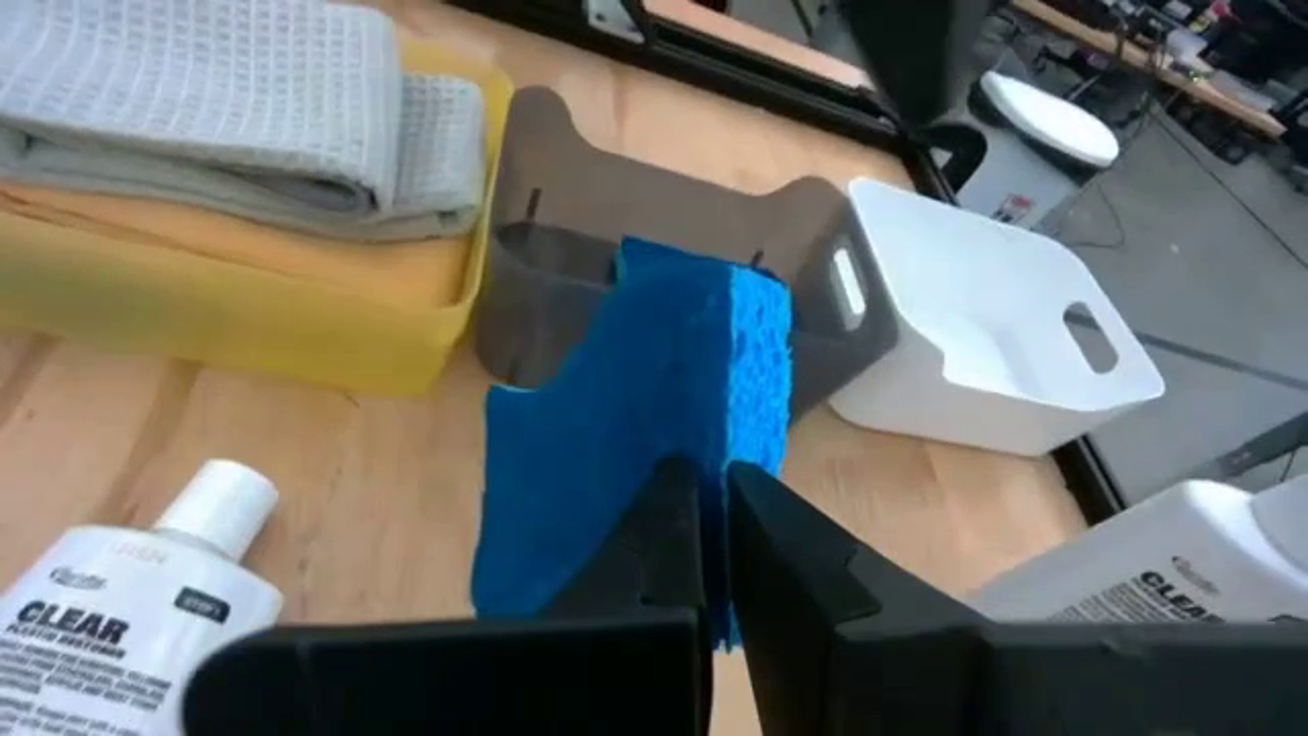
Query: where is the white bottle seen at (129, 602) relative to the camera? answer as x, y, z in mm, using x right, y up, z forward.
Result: -148, -64, 182
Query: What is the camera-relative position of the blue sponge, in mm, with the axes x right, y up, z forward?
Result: 2, -3, 111
